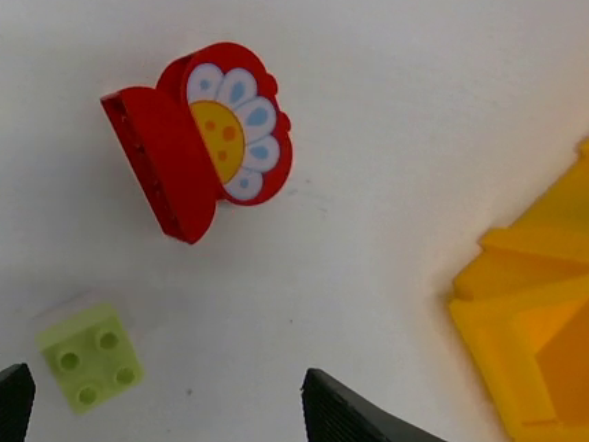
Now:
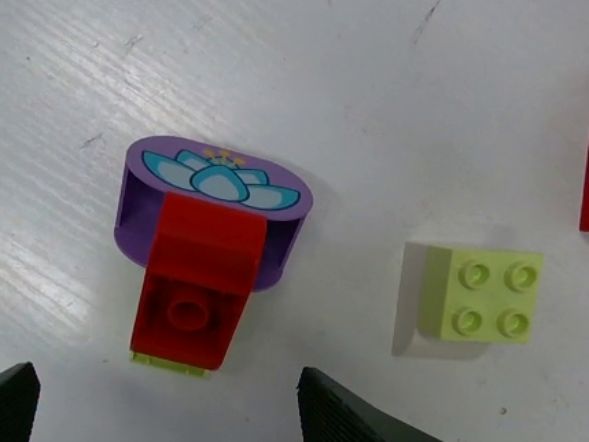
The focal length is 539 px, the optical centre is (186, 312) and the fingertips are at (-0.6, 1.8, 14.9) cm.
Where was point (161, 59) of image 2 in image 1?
out of view
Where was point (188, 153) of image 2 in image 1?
out of view
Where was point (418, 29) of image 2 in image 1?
out of view
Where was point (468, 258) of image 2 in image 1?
[56, 352]
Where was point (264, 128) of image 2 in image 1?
out of view
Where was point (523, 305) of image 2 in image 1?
[120, 360]
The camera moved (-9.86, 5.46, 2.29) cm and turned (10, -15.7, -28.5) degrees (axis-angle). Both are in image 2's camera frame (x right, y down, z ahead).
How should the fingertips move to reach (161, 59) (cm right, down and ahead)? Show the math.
Same point in image 1: out of view, so can't triangulate
Depth ≈ 20.2 cm
Right of the camera = (x - centre x) * depth / focal length = (161 - 186) * 20.2 / 539 = -0.9 cm
Down from the camera = (y - centre y) * depth / focal length = (59 - 312) * 20.2 / 539 = -9.5 cm
From the fingertips = (right, down, depth) - fingertips = (-0.9, -9.5, 20.2) - (-0.6, 1.8, 14.9) = (-0.3, -11.3, 5.3) cm
Is that point where the fingertips would close? no
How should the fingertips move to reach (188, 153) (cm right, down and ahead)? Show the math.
Same point in image 1: out of view, so can't triangulate
Depth ≈ 18.2 cm
Right of the camera = (x - centre x) * depth / focal length = (188 - 186) * 18.2 / 539 = 0.1 cm
Down from the camera = (y - centre y) * depth / focal length = (153 - 312) * 18.2 / 539 = -5.4 cm
From the fingertips = (right, down, depth) - fingertips = (0.1, -5.4, 18.2) - (-0.6, 1.8, 14.9) = (0.7, -7.2, 3.3) cm
Is that point where the fingertips would close? no
